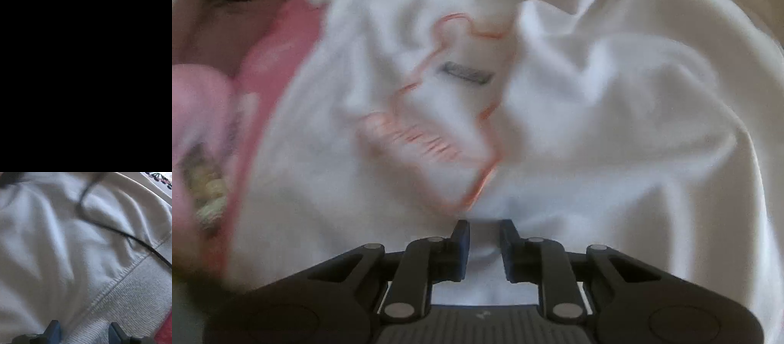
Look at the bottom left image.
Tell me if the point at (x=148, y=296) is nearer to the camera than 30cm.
yes
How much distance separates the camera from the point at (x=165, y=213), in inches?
10.7
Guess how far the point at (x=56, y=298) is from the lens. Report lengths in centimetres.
16.9
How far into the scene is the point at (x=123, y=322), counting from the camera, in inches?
6.7
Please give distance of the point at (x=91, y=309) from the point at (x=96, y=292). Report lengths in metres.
0.017
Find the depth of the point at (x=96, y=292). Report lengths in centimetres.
17.9
